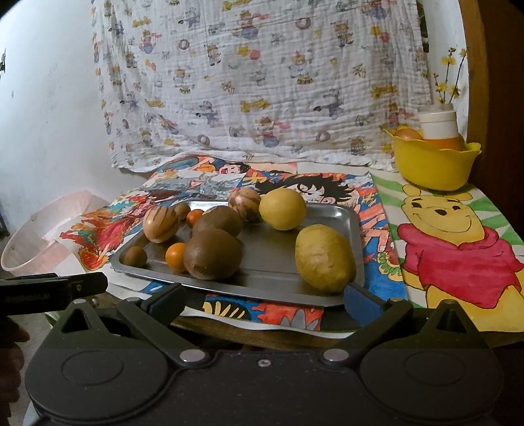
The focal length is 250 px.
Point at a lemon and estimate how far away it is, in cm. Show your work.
Position in the image: (282, 209)
Endpoints: (267, 193), (298, 224)
Size in the image = √((298 - 267)² + (224 - 193)²) = 44 px
Real size ≈ 5.9 cm
Distance from the camera = focal length × real size / size in the image = 250 × 5.9 / 44 = 33.5 cm
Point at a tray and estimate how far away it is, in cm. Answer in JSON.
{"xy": [266, 274], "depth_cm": 26.0}
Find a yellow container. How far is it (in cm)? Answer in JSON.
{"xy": [430, 167], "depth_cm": 36.3}
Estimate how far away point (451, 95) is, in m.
0.333
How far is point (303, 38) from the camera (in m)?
0.431
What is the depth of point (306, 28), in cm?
41.5
